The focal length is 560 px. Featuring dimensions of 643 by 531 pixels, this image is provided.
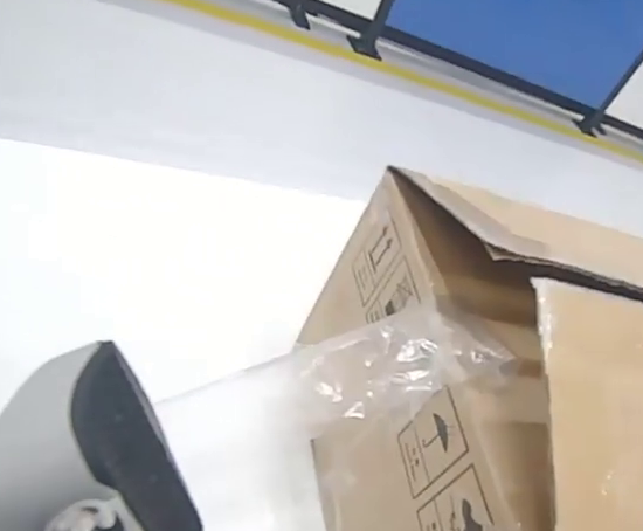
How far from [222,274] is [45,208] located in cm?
12.9

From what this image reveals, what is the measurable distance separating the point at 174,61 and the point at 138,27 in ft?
0.587

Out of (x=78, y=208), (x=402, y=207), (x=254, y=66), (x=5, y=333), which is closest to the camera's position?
(x=402, y=207)

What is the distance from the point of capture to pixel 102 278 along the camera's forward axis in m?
0.406

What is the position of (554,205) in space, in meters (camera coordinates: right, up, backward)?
(0.991, 0.265, -2.339)

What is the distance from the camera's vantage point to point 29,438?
0.085m

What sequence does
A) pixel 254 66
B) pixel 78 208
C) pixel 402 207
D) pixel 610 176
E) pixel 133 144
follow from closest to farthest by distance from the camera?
pixel 402 207 < pixel 78 208 < pixel 133 144 < pixel 254 66 < pixel 610 176

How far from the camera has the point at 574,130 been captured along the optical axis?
119.89 inches

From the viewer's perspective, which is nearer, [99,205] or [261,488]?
[261,488]

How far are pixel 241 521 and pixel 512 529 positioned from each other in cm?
18.5

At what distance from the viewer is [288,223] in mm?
517

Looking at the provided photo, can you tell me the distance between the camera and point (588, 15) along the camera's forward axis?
2.660 meters

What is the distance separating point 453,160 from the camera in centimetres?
224.0

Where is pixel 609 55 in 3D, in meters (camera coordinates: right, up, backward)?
(1.451, 1.074, -2.822)

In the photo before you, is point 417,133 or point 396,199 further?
point 417,133

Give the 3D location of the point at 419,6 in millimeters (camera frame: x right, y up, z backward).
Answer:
(415, 1085, -2497)

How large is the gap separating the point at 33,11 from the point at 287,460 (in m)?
1.892

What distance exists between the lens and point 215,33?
2.183 metres

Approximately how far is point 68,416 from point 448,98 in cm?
273.5

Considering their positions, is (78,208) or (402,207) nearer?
(402,207)

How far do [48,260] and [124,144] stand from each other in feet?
4.059

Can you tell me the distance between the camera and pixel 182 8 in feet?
7.220

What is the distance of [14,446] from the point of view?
84 mm
